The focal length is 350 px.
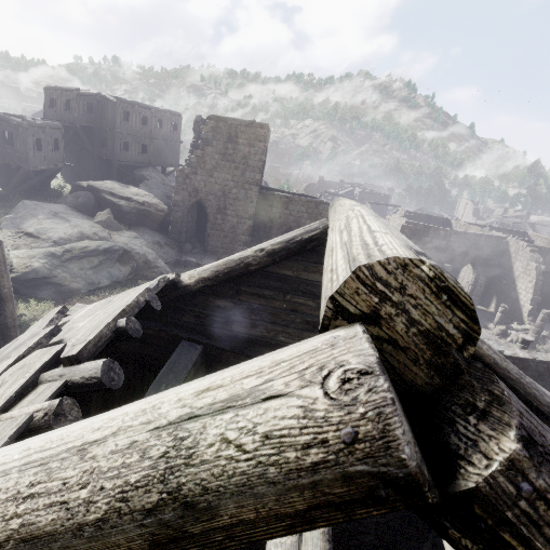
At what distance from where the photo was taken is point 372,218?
1.85 metres

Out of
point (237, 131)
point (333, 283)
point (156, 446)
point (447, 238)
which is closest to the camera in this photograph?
point (156, 446)

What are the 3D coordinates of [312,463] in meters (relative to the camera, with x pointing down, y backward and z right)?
(0.44, -0.85, 0.09)

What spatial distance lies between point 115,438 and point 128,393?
677 cm

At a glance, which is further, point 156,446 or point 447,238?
point 447,238

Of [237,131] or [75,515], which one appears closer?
[75,515]

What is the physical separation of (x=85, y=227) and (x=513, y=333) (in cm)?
3149

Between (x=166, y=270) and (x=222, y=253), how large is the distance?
5.95m

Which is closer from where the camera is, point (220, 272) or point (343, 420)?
point (343, 420)

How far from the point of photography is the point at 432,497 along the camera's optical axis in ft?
2.77

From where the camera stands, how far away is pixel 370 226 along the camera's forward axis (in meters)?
1.56

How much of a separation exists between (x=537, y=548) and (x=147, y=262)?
812 inches

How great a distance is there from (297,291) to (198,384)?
190 inches

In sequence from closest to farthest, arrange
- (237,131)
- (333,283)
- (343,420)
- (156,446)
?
(343,420), (156,446), (333,283), (237,131)

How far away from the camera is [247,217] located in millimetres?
24857

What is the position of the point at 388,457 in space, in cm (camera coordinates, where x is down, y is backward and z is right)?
(40, -81, 25)

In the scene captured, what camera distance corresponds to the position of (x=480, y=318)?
32179 millimetres

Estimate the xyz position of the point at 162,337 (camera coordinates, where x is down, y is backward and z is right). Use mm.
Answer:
(1120, -6181, -2038)

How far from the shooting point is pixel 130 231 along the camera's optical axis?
2184cm

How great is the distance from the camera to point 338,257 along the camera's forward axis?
138 cm

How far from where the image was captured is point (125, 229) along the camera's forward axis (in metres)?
22.0

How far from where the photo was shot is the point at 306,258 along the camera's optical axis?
18.8ft

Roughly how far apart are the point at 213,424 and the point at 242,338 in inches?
209
